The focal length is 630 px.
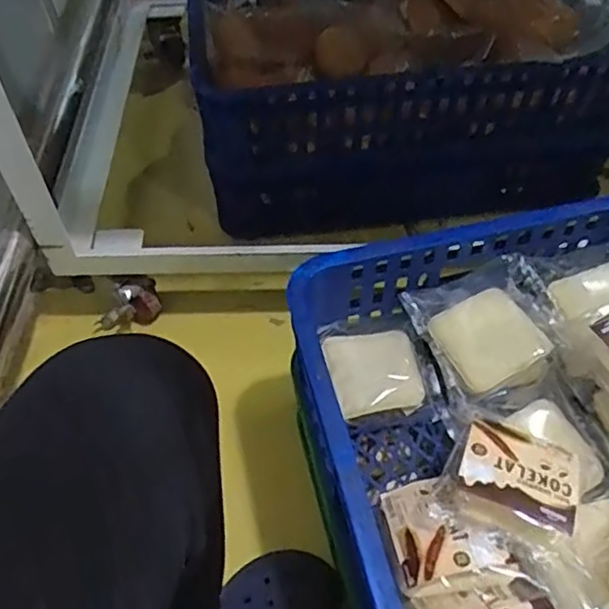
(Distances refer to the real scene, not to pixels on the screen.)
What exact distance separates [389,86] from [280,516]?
0.54 metres

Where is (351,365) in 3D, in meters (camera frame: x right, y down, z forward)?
(0.047, 0.061, 0.649)

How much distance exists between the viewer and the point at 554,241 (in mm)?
643

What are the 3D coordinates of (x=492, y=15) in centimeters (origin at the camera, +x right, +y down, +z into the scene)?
(25.1, -38.8, 83.2)

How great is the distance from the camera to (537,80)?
2.575 feet

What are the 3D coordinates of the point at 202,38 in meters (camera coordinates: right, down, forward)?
(-0.133, -0.346, 0.797)

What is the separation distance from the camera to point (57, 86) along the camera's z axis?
881mm

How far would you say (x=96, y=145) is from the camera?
2.881ft

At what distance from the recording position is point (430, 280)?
0.64 m

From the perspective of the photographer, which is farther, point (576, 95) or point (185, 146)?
point (185, 146)

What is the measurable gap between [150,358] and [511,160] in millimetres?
698

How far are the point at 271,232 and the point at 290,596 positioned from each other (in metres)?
0.50

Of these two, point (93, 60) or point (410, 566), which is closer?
point (410, 566)

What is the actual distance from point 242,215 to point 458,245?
1.243 ft

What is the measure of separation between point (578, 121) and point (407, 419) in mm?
493

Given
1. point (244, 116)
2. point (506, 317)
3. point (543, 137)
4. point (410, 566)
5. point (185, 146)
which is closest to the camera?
point (410, 566)

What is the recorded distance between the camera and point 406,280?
2.089 ft

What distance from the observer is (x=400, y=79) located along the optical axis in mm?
754

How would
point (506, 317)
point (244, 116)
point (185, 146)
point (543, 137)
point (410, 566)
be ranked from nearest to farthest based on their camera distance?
point (410, 566) → point (506, 317) → point (244, 116) → point (543, 137) → point (185, 146)

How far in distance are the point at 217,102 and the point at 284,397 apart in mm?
378

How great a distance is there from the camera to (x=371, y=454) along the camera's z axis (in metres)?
0.64

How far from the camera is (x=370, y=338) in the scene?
2.221 feet

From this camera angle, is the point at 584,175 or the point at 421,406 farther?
the point at 584,175
